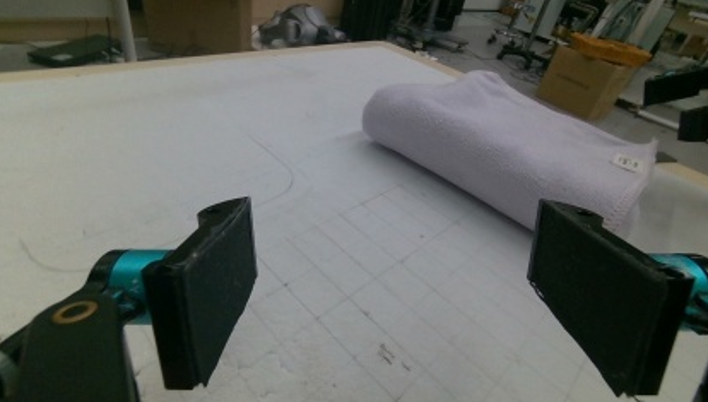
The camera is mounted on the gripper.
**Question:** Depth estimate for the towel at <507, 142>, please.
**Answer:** Maybe 0.239 metres.

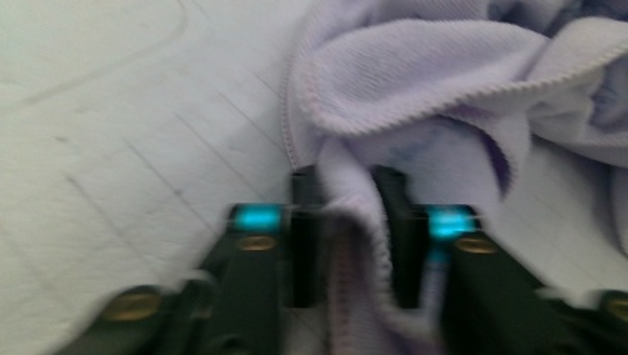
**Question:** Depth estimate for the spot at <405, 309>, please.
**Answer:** Maybe 0.079 metres.

